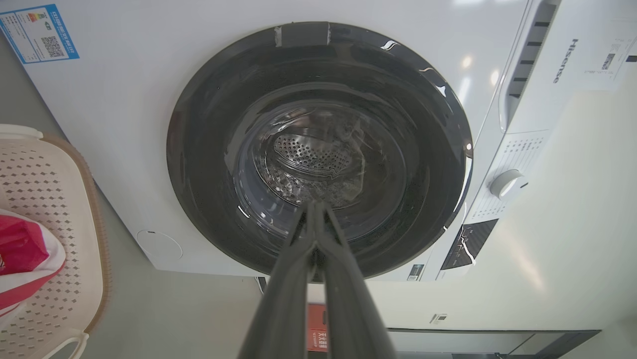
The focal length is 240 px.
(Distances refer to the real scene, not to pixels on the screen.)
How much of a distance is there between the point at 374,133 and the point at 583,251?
0.839 metres

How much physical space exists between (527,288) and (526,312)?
22.9cm

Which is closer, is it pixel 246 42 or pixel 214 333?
pixel 246 42

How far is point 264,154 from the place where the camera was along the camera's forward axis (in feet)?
1.467

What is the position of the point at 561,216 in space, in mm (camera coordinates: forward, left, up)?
(597, -630, -118)

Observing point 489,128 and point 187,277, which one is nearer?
point 489,128

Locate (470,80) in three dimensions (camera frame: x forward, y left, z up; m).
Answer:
(0.318, -0.204, 0.121)

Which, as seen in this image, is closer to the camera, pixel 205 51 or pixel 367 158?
pixel 205 51

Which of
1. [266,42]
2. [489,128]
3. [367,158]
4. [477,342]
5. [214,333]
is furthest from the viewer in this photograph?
[477,342]

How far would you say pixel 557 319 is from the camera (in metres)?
1.013

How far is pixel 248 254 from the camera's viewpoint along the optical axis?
50.5 cm

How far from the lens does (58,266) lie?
0.350 m

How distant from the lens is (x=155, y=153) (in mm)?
423

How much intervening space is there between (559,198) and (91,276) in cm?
96.2

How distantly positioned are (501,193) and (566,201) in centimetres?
33.6

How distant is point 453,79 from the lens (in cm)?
31.8

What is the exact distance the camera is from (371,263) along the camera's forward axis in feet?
1.605

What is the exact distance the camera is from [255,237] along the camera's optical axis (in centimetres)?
49.3

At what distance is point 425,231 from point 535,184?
0.341 metres

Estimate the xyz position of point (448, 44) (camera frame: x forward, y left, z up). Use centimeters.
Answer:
(29.6, -16.4, 15.7)

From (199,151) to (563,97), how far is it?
1.759 ft

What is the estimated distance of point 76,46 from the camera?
327 mm

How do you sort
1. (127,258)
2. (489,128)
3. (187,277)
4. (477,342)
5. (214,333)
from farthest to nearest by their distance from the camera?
1. (477,342)
2. (214,333)
3. (187,277)
4. (127,258)
5. (489,128)
